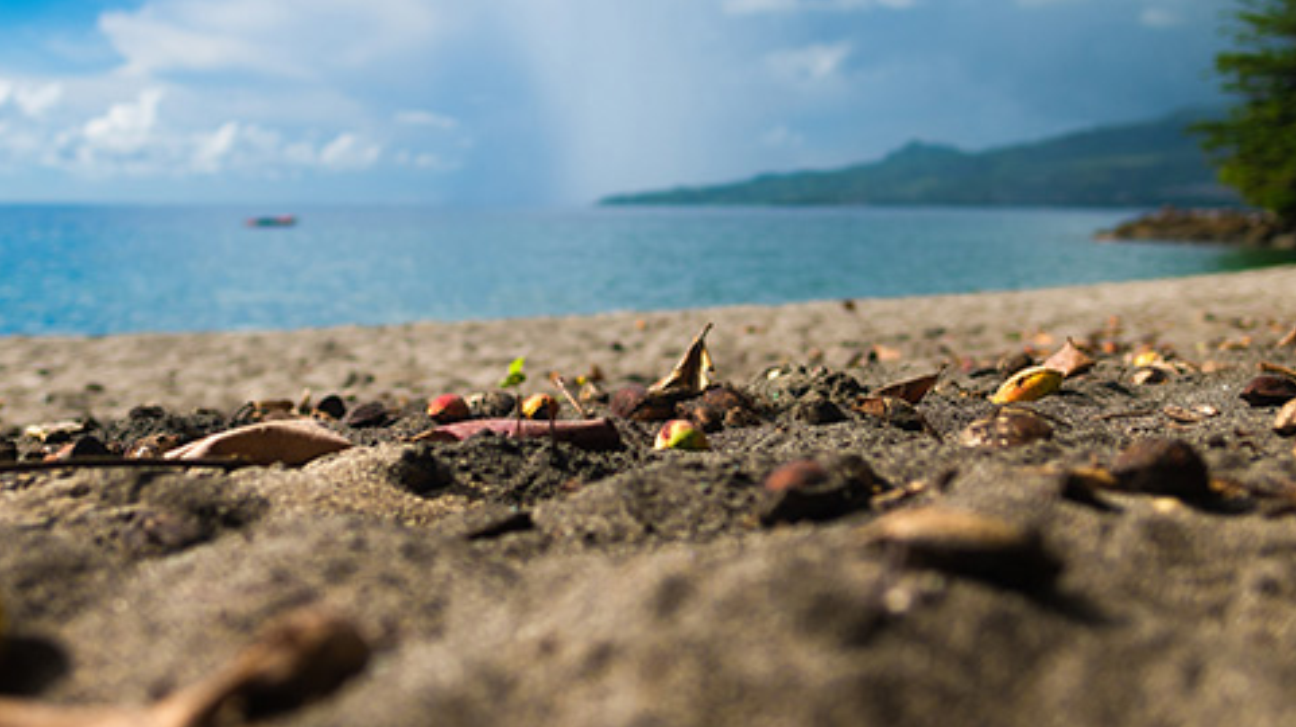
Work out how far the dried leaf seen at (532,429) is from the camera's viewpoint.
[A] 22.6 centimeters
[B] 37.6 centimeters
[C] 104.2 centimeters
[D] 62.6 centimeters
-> [D]
